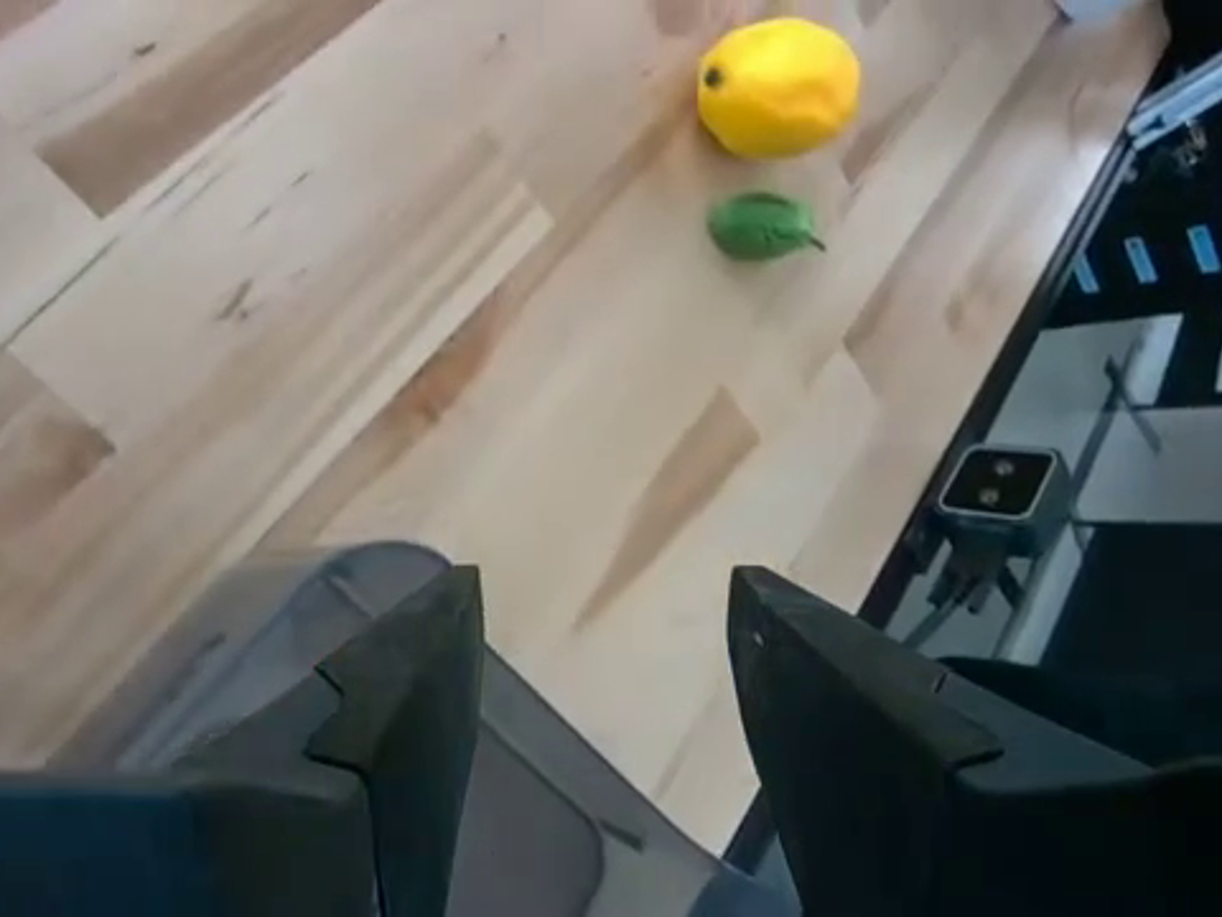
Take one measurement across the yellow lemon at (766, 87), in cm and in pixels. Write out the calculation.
Physical span ~ 5.9 cm
Endpoints: (698, 87), (859, 87)
Span in pixels = 859 - 698 = 161 px
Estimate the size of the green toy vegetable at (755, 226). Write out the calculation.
Physical span ~ 4.0 cm
Endpoints: (710, 236), (812, 215)
Span in pixels = sqrt((812 - 710)**2 + (236 - 215)**2) = 104 px
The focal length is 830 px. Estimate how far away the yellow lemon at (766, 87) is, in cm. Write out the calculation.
Distance from the camera = focal length * physical span / span in pixels = 830 * 5.9 / 161 = 30.4 cm
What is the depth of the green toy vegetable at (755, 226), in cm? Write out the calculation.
Distance from the camera = focal length * physical span / span in pixels = 830 * 4.0 / 104 = 31.9 cm
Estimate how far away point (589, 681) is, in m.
0.297
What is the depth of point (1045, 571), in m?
1.956
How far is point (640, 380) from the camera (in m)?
0.309
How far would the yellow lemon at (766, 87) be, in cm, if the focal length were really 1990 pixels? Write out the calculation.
Distance from the camera = focal length * physical span / span in pixels = 1990 * 5.9 / 161 = 72.9 cm
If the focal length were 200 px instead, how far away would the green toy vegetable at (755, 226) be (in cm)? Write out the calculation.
Distance from the camera = focal length * physical span / span in pixels = 200 * 4.0 / 104 = 7.7 cm
